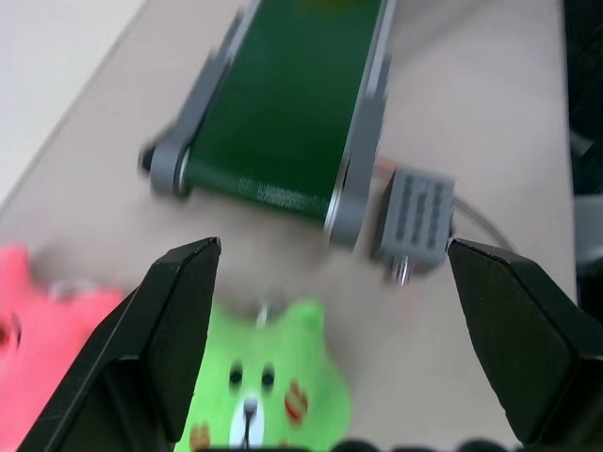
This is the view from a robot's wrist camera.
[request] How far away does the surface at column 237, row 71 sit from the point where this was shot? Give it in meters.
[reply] Approx. 0.225 m
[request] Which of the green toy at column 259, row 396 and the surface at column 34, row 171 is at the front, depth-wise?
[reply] The green toy at column 259, row 396
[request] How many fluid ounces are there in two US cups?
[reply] 16 US fluid ounces
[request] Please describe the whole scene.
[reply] Two black gripper fingers reach over a pale surface, with a bright green toy that has a face between them and a pinkish-red one to the left. Behind them is a small conveyor-like device with a green belt and grey sides, next to a grey ribbed block. A thin cable runs from near the block, and the far right edge of the view is dark.
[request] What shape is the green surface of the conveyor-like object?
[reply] A long, flat rectangle
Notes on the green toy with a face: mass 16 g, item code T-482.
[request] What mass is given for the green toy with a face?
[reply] The green toy's mass is given as 16 g.
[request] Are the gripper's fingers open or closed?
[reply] The gripper's fingers are open, with a gap between them.
